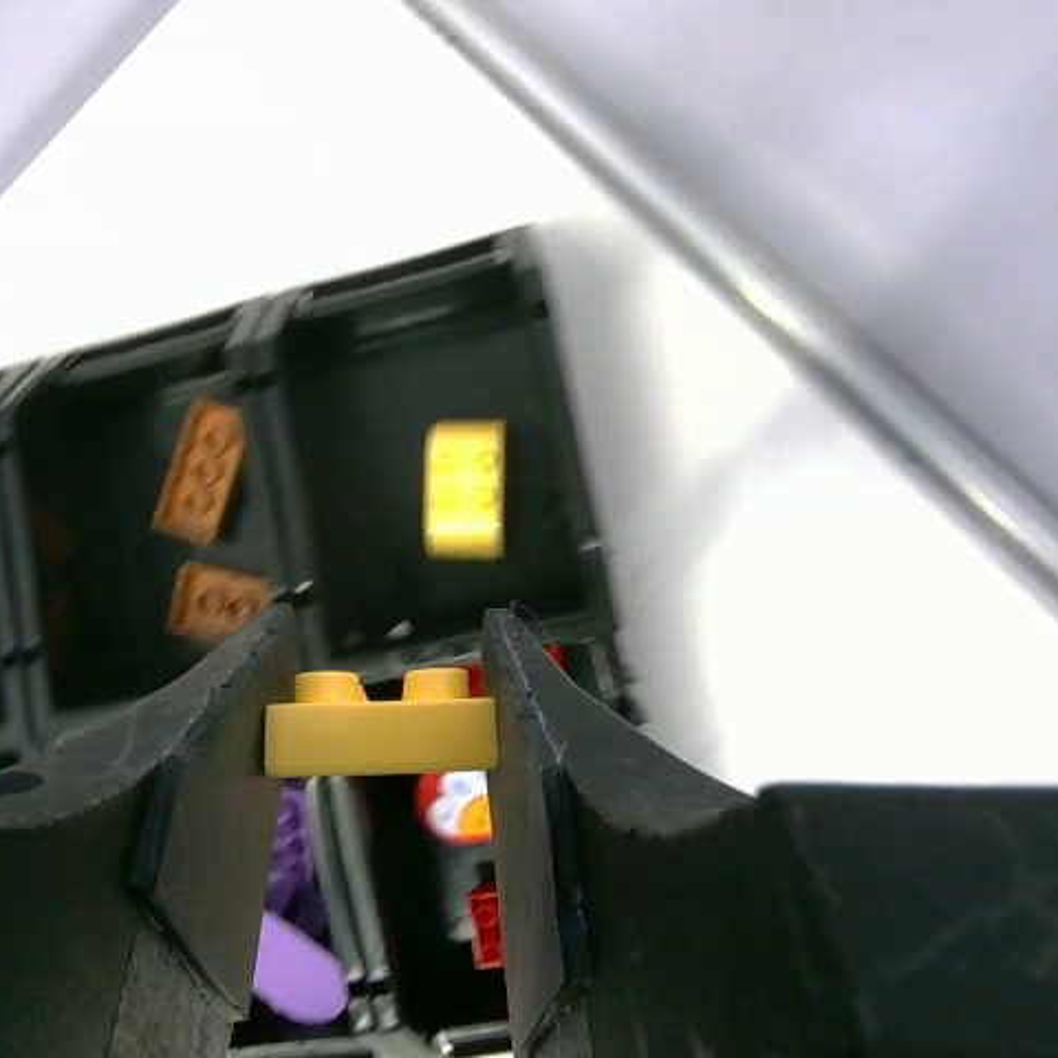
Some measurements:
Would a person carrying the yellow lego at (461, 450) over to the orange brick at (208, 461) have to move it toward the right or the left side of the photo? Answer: left
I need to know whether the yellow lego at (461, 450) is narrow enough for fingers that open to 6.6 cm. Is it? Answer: yes
